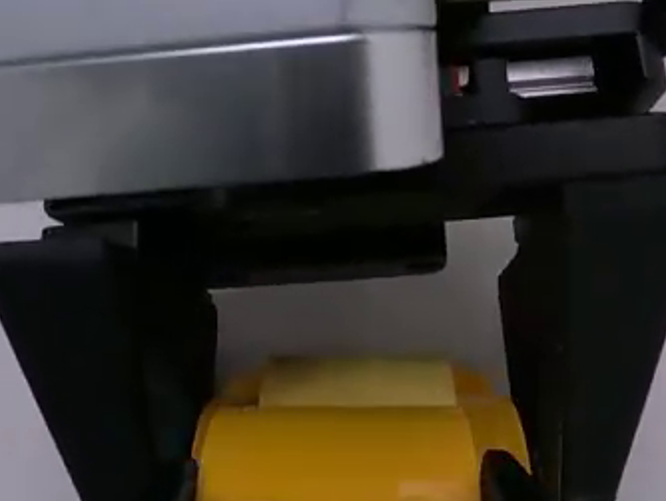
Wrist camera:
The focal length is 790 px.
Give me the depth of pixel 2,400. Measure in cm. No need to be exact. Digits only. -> 17
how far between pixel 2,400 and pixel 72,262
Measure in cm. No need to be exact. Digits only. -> 8
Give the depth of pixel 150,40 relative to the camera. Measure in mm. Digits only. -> 61
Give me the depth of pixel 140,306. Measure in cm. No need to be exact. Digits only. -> 11
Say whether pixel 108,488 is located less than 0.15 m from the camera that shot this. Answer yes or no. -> Yes.
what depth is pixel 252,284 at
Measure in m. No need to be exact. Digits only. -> 0.15
